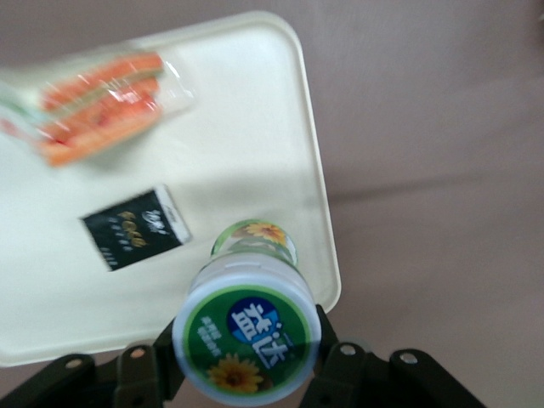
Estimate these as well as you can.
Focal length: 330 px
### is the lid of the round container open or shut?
it's shut

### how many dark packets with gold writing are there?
there's just one.

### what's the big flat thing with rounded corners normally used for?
it's normally used for carrying or holding things like food.

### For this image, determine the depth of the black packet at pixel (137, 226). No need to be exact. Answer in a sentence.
The picture puts the black packet at pixel (137, 226) at a depth of 28 centimetres.

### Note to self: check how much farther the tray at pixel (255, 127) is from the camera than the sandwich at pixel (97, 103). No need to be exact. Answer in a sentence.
The difference in camera distance, the tray at pixel (255, 127) minus the sandwich at pixel (97, 103), is 7 centimetres.

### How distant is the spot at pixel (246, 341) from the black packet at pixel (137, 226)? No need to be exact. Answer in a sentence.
As the crow flies, the black packet at pixel (137, 226) to the spot at pixel (246, 341) is 19 centimetres.

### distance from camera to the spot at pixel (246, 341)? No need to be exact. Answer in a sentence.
The spot at pixel (246, 341) sits 12 centimetres from the camera.

